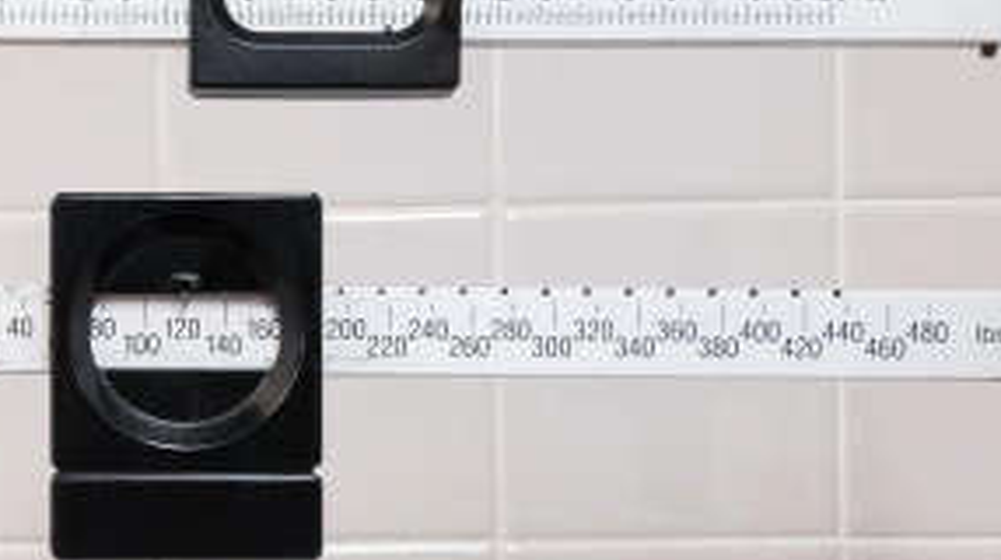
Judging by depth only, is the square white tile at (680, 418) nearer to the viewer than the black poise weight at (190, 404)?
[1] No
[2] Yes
1
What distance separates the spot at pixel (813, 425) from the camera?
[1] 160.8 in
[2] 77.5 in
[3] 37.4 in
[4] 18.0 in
3
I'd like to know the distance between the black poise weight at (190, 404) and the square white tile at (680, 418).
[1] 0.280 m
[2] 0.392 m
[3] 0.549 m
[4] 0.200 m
1
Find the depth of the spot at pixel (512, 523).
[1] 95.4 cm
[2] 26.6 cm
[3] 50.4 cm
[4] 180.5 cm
1
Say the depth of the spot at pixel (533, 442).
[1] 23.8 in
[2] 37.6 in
2
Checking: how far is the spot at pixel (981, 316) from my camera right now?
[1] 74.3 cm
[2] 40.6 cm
1
